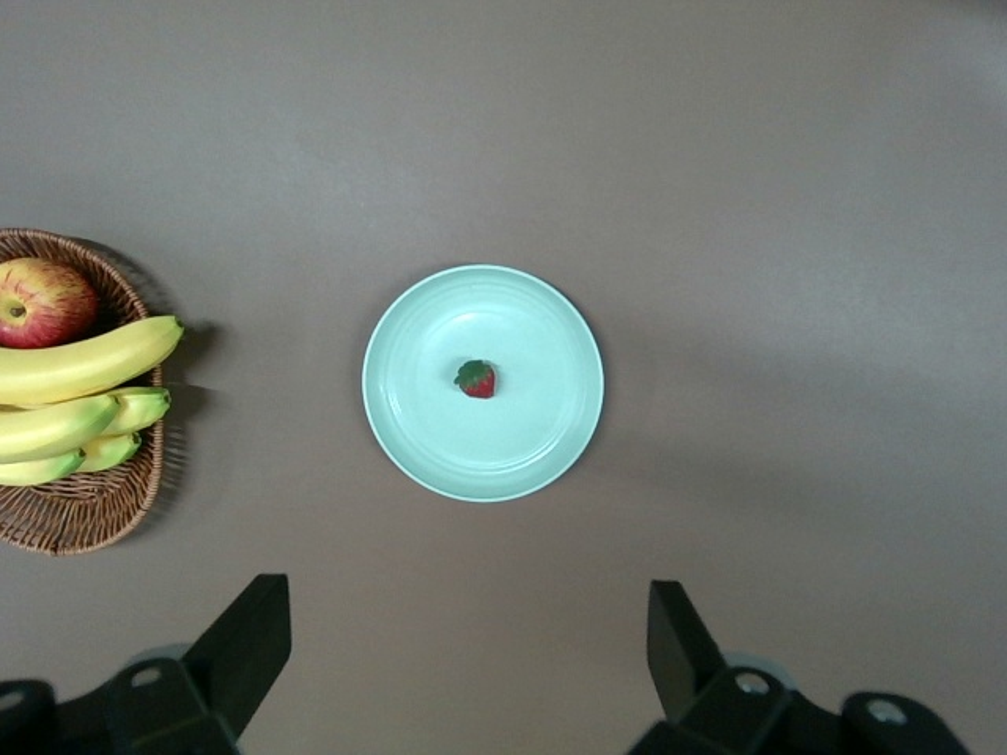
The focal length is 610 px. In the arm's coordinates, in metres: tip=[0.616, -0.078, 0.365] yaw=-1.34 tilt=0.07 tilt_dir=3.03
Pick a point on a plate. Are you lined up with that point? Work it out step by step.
Plate: at (501, 447)
Going straight down, the gripper lands at: (506, 393)
Offset right in the image ~ -0.005 m
Offset up in the image ~ -0.047 m
Image right, in the arm's axes = (cos(yaw), sin(yaw)) = (cos(-1.34), sin(-1.34)) = (0.229, -0.973)
Image up, in the arm's axes = (-sin(yaw), cos(yaw)) = (0.973, 0.229)
Move = offset right * image right + offset up * image up = -0.005 * (0.229, -0.973) + (-0.047) * (0.973, 0.229) = (-0.047, -0.006) m
Target = tip + move = (0.616, -0.078) + (-0.047, -0.006) = (0.569, -0.084) m
Distance to move = sqrt((-0.047)**2 + (-0.006)**2) = 0.047 m
Lined up (within 0.02 m)? 0.047 >= 0.02, so no
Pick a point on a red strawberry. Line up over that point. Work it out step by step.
Red strawberry: at (477, 378)
Going straight down, the gripper lands at: (506, 393)
Offset right in the image ~ -0.023 m
Offset up in the image ~ 0.018 m
Image right, in the arm's axes = (cos(yaw), sin(yaw)) = (cos(-1.34), sin(-1.34)) = (0.229, -0.973)
Image up, in the arm's axes = (-sin(yaw), cos(yaw)) = (0.973, 0.229)
Move = offset right * image right + offset up * image up = -0.023 * (0.229, -0.973) + 0.018 * (0.973, 0.229) = (0.012, 0.027) m
Target = tip + move = (0.616, -0.078) + (0.012, 0.027) = (0.628, -0.051) m
Distance to move = sqrt(0.012**2 + 0.027**2) = 0.030 m
Lined up already (within 0.02 m)? 0.030 >= 0.02, so no
